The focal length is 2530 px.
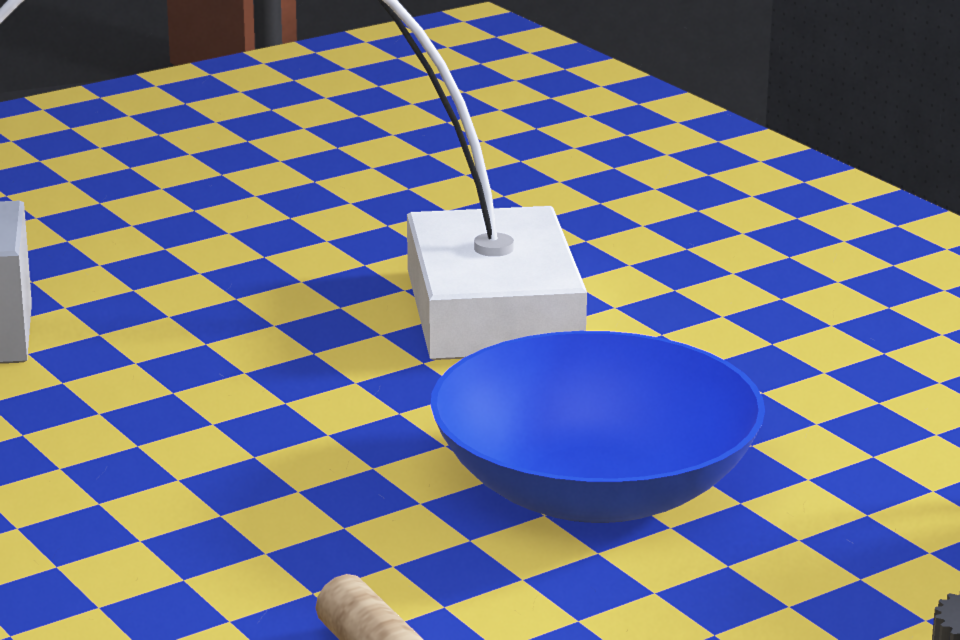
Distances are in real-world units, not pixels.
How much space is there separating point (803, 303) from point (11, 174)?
503 mm

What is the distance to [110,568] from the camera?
1.133 m

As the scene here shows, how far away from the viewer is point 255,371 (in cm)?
131.5

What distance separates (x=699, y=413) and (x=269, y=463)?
0.209 metres

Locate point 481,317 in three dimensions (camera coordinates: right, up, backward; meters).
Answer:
(0.001, 0.001, -1.319)

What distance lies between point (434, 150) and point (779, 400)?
15.50 inches

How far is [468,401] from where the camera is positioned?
1.221 m

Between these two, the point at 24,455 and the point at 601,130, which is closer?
the point at 24,455

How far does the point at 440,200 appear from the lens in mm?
1528

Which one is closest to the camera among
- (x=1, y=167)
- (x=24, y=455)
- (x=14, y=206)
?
(x=24, y=455)

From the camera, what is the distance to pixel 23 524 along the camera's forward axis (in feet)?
3.833

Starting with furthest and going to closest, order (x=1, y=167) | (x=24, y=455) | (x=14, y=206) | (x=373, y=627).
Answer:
(x=1, y=167), (x=14, y=206), (x=24, y=455), (x=373, y=627)

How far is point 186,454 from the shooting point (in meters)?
1.231

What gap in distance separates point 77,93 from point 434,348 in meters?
0.477

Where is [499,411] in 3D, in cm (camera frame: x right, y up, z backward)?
(0.9, -4.5, -123.3)

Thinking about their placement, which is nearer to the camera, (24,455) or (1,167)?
(24,455)

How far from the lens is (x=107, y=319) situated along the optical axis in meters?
1.372

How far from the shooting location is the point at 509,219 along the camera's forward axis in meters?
1.404

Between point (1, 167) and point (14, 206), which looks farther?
point (1, 167)

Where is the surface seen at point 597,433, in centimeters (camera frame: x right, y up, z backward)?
(5.8, -5.6, -124.2)

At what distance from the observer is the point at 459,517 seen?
1.176 meters

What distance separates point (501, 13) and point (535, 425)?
0.676 meters

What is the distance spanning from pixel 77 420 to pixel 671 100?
57.3cm
